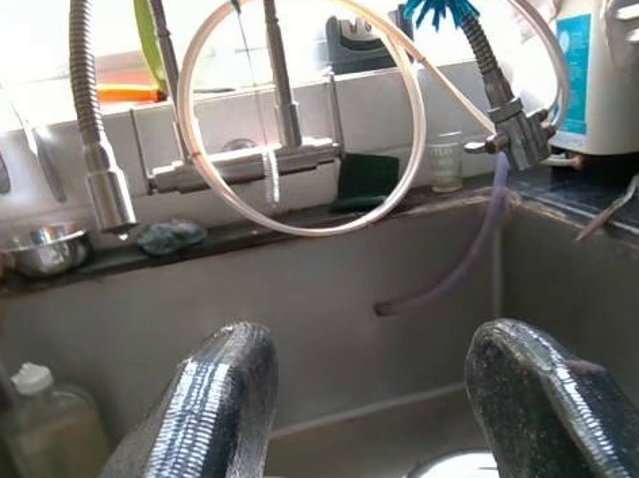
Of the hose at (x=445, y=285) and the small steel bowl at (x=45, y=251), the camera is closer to the small steel bowl.
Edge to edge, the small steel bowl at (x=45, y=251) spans 7.8 cm.
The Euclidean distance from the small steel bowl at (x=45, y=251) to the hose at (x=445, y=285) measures 39.8 cm.
